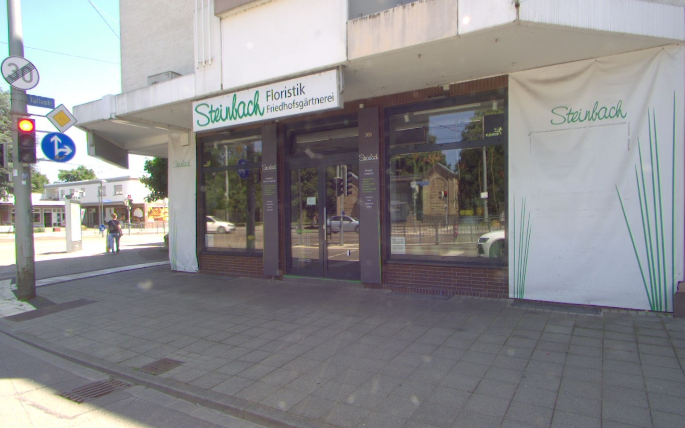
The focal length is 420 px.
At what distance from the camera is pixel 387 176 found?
24.1 feet

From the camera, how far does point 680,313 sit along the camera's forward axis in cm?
494

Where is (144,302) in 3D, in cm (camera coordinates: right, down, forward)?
(-340, 147, 729)

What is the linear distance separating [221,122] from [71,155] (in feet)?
12.7

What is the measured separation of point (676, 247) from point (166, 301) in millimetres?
7647

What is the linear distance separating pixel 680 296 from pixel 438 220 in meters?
3.46

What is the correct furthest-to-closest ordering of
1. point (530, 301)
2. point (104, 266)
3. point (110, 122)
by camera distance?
point (104, 266) > point (110, 122) > point (530, 301)

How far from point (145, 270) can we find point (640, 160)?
428 inches

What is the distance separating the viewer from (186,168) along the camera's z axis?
10.1 metres

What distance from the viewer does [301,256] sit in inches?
365

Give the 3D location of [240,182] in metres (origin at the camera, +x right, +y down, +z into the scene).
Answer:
(-2.65, -0.80, 11.05)

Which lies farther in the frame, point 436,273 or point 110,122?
point 110,122

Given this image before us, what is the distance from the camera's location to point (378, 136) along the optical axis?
7.23m

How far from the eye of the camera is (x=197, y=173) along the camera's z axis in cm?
995

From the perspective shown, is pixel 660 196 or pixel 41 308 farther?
pixel 41 308

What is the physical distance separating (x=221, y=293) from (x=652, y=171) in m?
6.93

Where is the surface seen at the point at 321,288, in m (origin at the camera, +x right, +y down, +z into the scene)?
(-0.38, 1.32, 7.67)

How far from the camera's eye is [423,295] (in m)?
6.84

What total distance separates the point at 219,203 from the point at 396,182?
449 centimetres

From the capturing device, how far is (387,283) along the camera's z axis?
7345 mm

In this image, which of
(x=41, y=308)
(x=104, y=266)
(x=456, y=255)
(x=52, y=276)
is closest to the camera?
(x=456, y=255)

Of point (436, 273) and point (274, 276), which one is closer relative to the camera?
point (436, 273)

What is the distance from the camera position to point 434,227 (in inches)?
307
